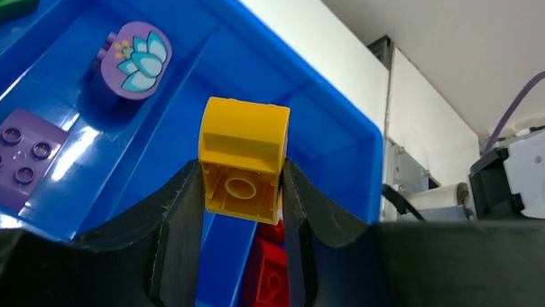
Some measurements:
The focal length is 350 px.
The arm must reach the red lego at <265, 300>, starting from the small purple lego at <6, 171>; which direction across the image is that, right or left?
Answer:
right
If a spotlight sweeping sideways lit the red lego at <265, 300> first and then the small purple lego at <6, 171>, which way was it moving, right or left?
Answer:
left
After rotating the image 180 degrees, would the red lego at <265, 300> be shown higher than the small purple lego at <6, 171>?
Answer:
yes
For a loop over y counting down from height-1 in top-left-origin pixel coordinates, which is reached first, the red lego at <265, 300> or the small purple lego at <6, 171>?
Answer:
the red lego
